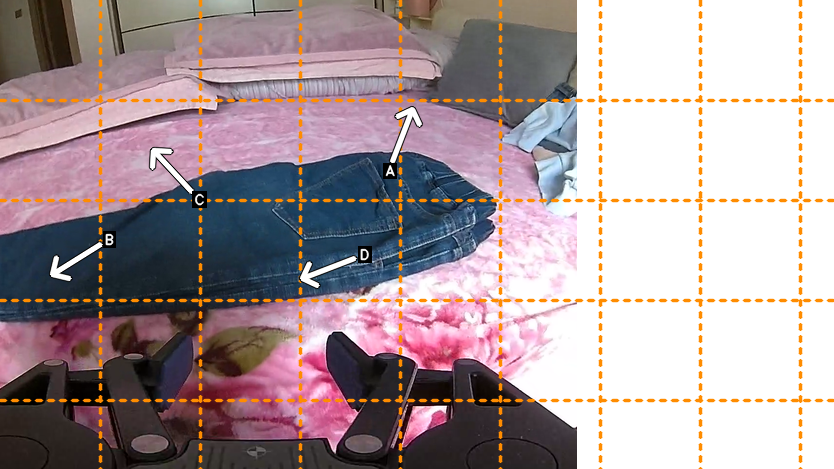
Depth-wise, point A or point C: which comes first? Point C, by the look of it.
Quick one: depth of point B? About 350 mm.
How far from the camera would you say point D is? It's about 342 mm away.
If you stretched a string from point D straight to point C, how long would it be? About 502 mm.
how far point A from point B The distance is about 867 mm.
